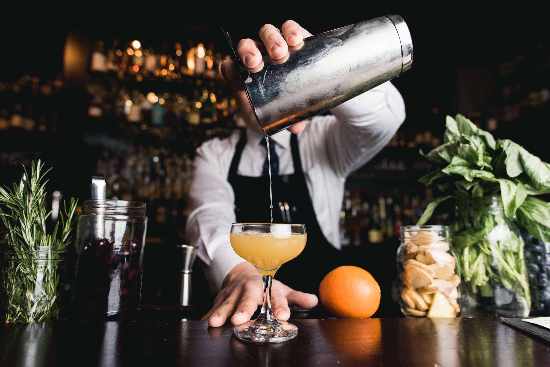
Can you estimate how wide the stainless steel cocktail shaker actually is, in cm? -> About 8.7cm.
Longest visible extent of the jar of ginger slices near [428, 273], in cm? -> About 12.1cm.
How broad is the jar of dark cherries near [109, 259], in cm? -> About 8.1cm.
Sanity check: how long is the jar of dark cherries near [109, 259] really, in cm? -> About 15.1cm.
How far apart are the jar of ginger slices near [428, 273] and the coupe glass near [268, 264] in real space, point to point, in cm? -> About 20.4cm.
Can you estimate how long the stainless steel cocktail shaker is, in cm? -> About 20.8cm.
